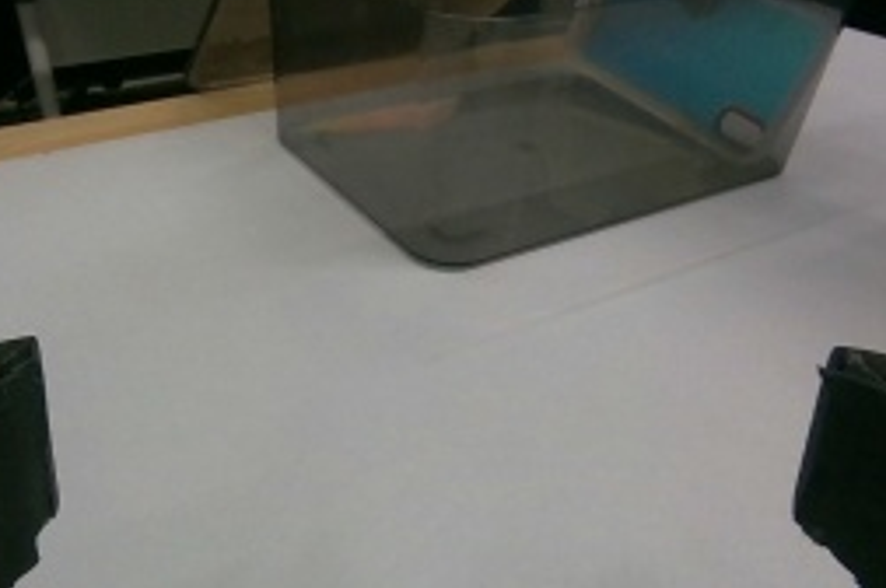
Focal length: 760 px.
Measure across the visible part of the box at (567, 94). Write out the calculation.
Physical span ~ 25.2 cm
Edge pixels: (278, 94), (810, 94)
Span in the image = 810 - 278 = 532 px
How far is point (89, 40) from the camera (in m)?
1.592
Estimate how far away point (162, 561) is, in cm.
19.6
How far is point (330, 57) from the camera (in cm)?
32.5
